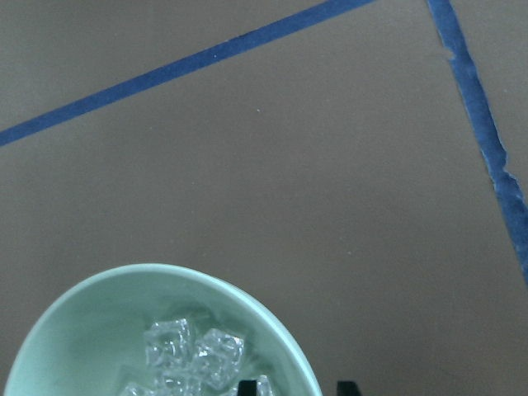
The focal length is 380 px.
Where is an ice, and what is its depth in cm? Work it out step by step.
Pixel: (219, 351)
Endpoints: (194, 354), (240, 364)
Apparent size = sqrt((240 - 194)^2 + (364 - 354)^2) = 47 px
Actual size: about 2.2 cm
Distance from the camera = focal length * actual size / apparent size = 380 * 2.2 / 47 = 17.8 cm
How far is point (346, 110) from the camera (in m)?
0.190
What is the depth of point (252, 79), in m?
0.205
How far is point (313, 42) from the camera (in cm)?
19.8
